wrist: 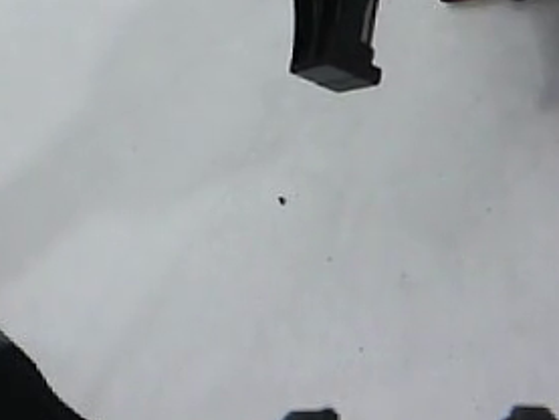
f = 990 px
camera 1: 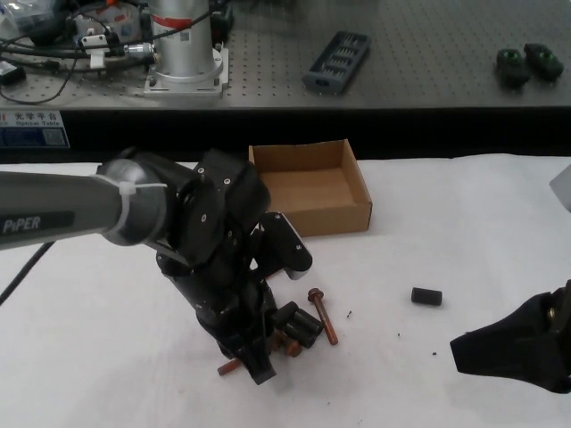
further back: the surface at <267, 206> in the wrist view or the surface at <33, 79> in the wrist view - the surface at <33, 79> in the wrist view
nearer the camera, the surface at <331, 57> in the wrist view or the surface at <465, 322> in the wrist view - the surface at <331, 57> in the wrist view
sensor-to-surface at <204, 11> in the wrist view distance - 18.4 inches
